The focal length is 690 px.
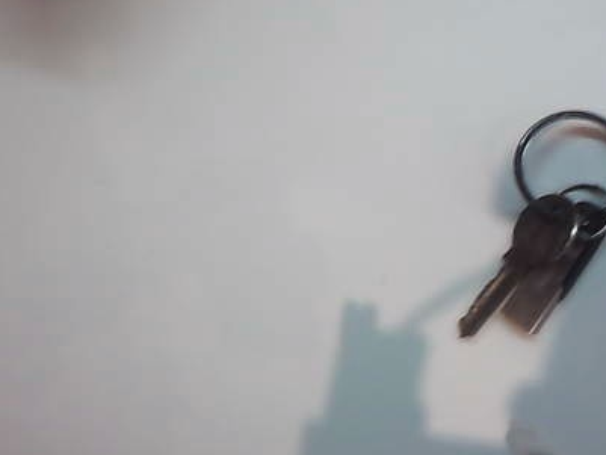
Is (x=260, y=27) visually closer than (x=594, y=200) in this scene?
No

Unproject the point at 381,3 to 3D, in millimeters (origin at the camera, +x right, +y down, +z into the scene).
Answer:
(30, -85, 256)

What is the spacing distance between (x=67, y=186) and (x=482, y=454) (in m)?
0.205

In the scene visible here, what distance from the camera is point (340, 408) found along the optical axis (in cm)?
24.1

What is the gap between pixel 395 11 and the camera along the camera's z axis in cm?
25.4

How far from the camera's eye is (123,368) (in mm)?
281

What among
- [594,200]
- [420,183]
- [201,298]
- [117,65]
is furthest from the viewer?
[117,65]

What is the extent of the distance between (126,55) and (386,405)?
0.616ft

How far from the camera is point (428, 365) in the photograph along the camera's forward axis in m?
0.230

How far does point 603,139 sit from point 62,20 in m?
0.247

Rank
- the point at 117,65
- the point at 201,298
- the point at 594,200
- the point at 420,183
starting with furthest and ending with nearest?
the point at 117,65 > the point at 201,298 > the point at 420,183 > the point at 594,200

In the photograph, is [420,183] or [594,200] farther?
[420,183]

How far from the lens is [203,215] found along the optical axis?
0.905 ft

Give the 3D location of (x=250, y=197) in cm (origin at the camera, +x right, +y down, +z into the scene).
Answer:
(-2.1, -1.2, 26.8)

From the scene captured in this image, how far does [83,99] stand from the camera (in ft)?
1.025

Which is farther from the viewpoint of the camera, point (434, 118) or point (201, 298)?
point (201, 298)

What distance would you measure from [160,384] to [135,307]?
0.109 feet

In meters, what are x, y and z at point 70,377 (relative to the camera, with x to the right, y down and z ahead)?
(-0.096, 0.062, 0.292)

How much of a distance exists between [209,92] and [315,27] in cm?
5.2

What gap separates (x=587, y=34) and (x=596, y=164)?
1.74 inches

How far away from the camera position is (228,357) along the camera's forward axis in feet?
0.858

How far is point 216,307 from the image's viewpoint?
267mm

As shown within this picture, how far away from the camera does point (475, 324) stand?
0.224 metres
